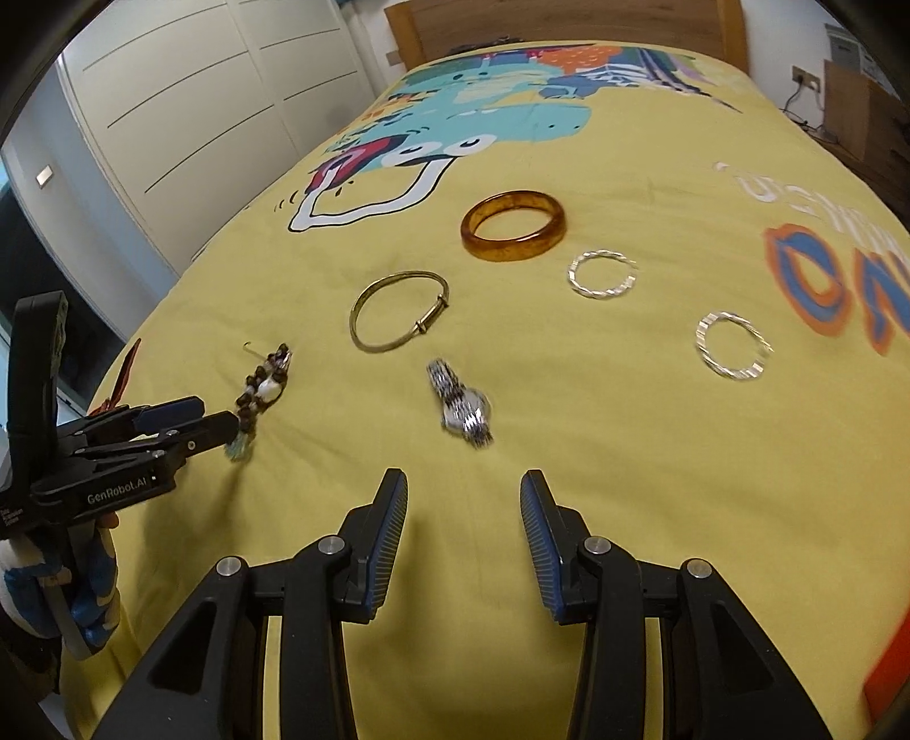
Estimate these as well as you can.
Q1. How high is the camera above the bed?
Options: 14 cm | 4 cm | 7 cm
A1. 14 cm

